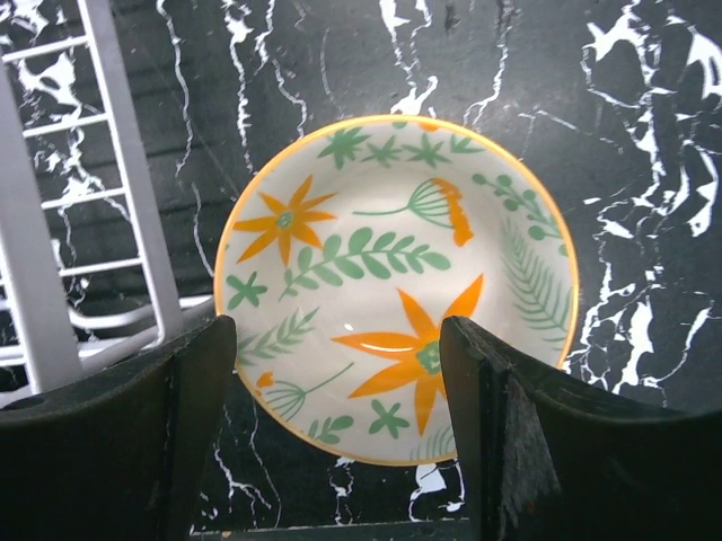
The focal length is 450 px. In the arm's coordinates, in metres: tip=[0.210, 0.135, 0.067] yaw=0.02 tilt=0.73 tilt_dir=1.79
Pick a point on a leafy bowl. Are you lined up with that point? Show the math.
Leafy bowl: at (395, 283)
Spot straight below the gripper: (356, 298)
Offset right in the picture ≈ 0.016 m
Offset up in the picture ≈ 0.007 m
Picture right, in the arm's axes = (cos(yaw), sin(yaw)) = (cos(0.02), sin(0.02)) = (1.000, 0.020)
Picture up, in the arm's axes = (-sin(yaw), cos(yaw)) = (-0.020, 1.000)
Move = offset right * picture right + offset up * picture up = 0.016 * (1.000, 0.020) + 0.007 * (-0.020, 1.000) = (0.016, 0.007) m
Target = tip + move = (0.210, 0.135) + (0.016, 0.007) = (0.226, 0.142) m
Length of the move = sqrt(0.016^2 + 0.007^2) = 0.017 m
Lined up (within 0.02 m)? 0.017 < 0.02, so yes
